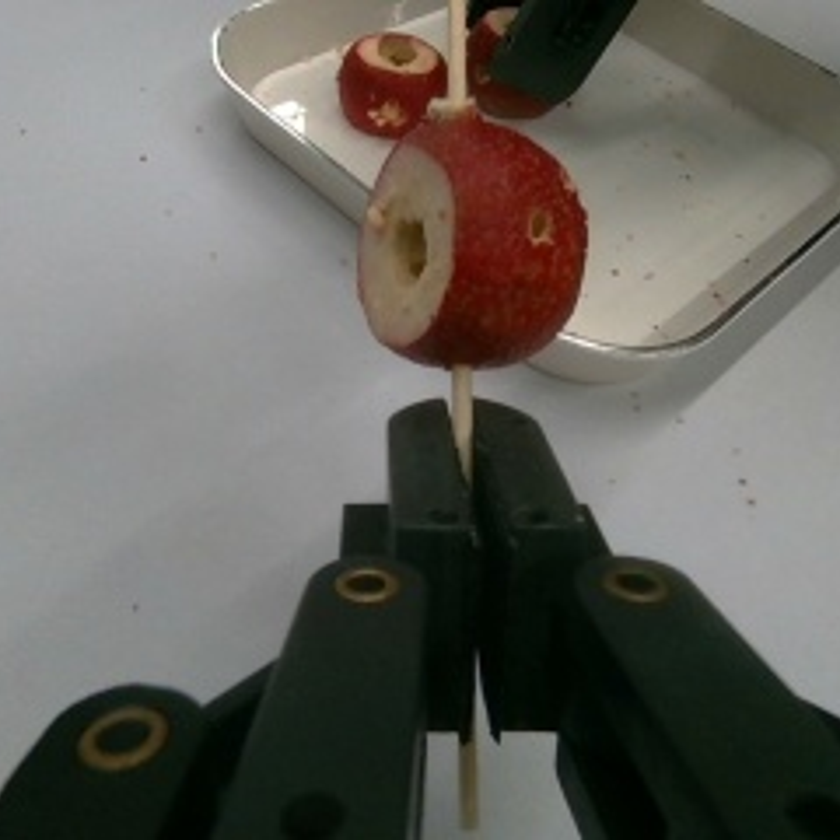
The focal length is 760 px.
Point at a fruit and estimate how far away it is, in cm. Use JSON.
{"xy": [474, 243], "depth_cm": 7.5}
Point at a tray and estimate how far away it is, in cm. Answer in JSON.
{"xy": [729, 152], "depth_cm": 22.0}
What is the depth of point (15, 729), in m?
0.116
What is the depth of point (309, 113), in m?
0.208
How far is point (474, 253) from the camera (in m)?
0.075
